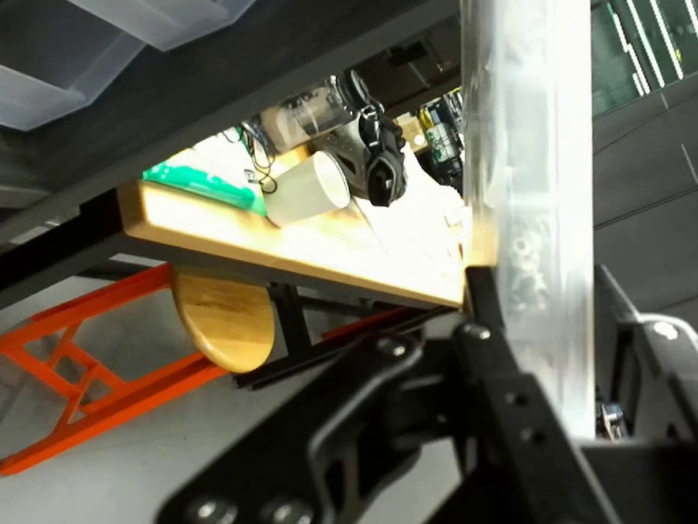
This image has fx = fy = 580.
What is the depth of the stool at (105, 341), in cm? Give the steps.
Real size ≈ 28.5 cm
Edges: (85, 295), (138, 415)
Size in pixels = √((138 - 85)² + (415 - 295)²) = 131 px
Depth = focal length × real size / size in pixels = 580 × 28.5 / 131 = 126.2 cm
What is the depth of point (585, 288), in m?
0.152
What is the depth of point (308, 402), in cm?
10.1
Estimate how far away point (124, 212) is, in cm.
68.8
